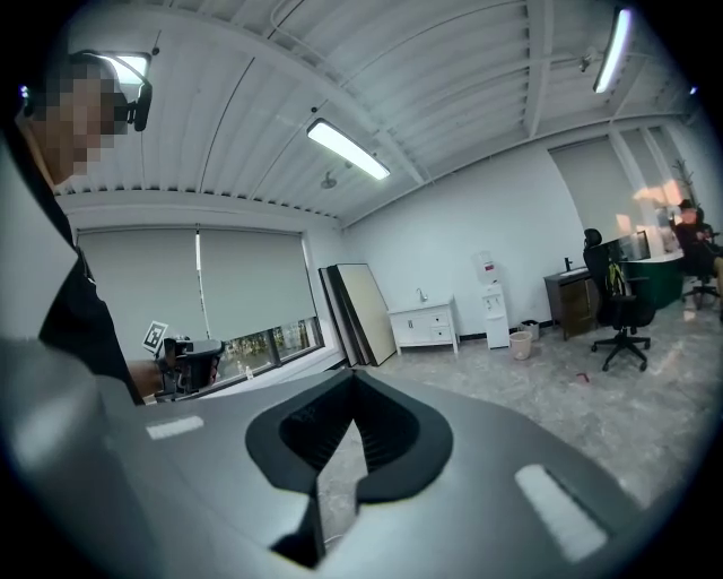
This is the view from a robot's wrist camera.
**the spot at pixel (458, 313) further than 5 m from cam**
No

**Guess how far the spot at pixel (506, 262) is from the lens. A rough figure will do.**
2.1 m

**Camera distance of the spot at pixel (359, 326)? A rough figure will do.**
2.7 m

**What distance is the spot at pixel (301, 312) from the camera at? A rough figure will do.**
2.9 m

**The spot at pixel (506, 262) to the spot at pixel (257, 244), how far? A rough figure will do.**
3.8 m

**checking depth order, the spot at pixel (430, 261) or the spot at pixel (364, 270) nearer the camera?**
The spot at pixel (430, 261)

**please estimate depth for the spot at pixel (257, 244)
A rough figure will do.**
2.5 m

